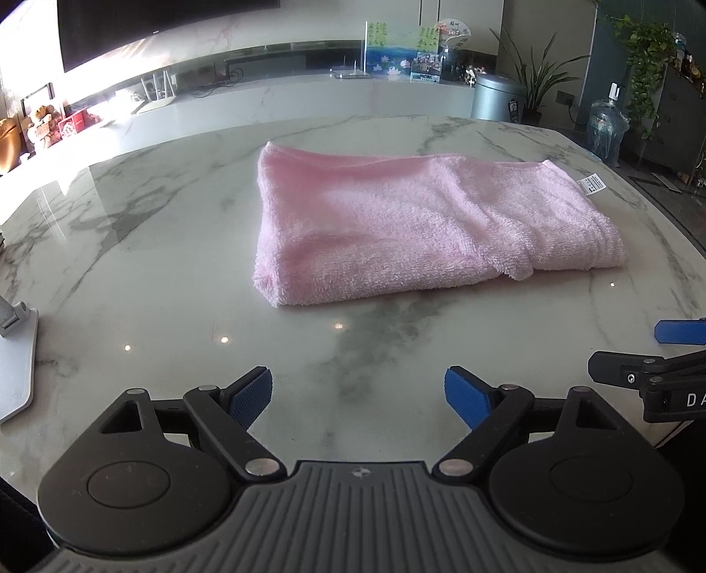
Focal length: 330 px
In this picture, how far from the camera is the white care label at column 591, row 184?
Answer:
28.3cm
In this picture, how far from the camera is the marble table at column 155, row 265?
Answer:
23.7cm
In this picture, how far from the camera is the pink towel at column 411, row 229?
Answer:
22.9cm
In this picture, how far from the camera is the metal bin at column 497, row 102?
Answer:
119.5cm
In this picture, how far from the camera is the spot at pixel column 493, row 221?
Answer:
22.8cm
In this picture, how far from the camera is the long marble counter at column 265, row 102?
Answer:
126.2cm
